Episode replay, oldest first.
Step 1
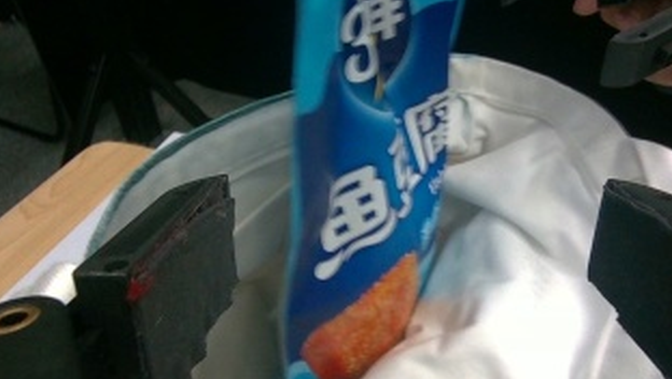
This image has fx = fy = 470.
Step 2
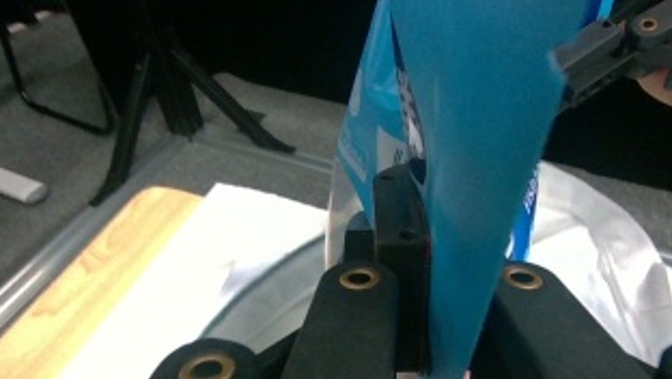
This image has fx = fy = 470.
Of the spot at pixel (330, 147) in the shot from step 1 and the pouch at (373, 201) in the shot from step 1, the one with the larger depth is the pouch at (373, 201) in the shot from step 1.
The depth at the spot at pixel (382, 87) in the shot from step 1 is 17 centimetres.
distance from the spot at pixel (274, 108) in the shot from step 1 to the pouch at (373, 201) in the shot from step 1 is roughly 7 centimetres
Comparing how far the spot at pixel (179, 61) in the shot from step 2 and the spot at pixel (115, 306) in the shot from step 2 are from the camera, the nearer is the spot at pixel (115, 306) in the shot from step 2.
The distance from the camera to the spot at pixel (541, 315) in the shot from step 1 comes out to 22 centimetres.
